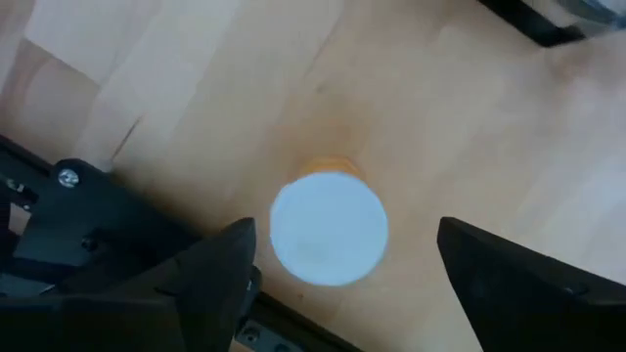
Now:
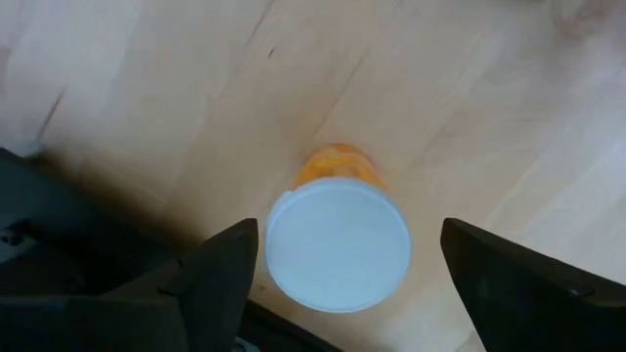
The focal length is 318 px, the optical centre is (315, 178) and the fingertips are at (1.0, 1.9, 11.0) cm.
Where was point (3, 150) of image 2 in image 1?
[90, 166]
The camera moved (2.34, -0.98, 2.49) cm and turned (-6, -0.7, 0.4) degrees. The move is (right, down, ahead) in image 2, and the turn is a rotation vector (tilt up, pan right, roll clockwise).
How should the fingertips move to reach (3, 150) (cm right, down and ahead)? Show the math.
Match in image 1: (90, 166)
Lens distortion: small
Without the rotation = (90, 166) rotated by (6, 0.7, -0.4) degrees = (94, 134)
Parallax in x = 94 − 3 = 91 px
Pixels from centre = 94 − 315 = -221 px
Depth = (focal length × move right − pixels from centre × move ahead) / parallax = (318 × 2.34 − (-221) × 2.49) / 91 = (744.12 − (-550.29)) / 91 = 1294.41 / 91 = 14.2 cm
Right of the camera ≈ -14.2 cm
Down from the camera ≈ -1.3 cm
Offset = (right, down, depth) − fingertips = (-14.2, -1.3, 14.2) − (1.0, 1.9, 11.0) = (-15.2, -3.2, 3.2) cm
Is that point where the fingertips would close? no
